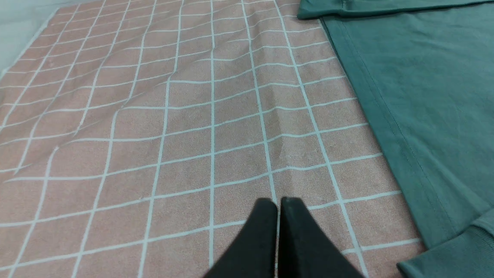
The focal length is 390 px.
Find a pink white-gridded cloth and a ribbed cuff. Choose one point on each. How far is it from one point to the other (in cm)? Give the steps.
Pink white-gridded cloth: pixel (147, 139), depth ≈ 36.5 cm
Ribbed cuff: pixel (321, 3), depth ≈ 51.1 cm
Gap across the image ≈ 25.3 cm
Depth gap = 51.1 - 36.5 = 14.6 cm
Total distance = √(gap across the image² + depth gap²) = √(25.3² + 14.6²) = 29.2 cm
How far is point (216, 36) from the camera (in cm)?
51.4
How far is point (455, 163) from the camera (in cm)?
28.4
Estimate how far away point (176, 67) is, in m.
0.467
